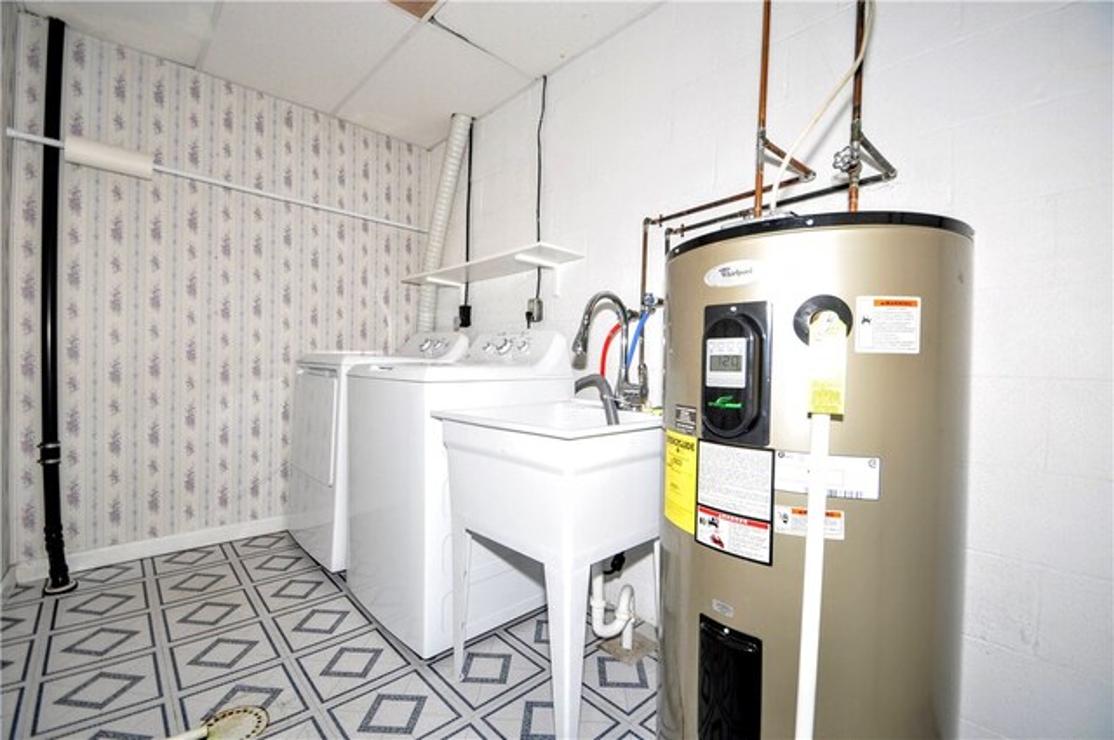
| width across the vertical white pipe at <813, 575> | 2.7 centimeters |
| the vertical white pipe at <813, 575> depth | 107.9 centimeters |
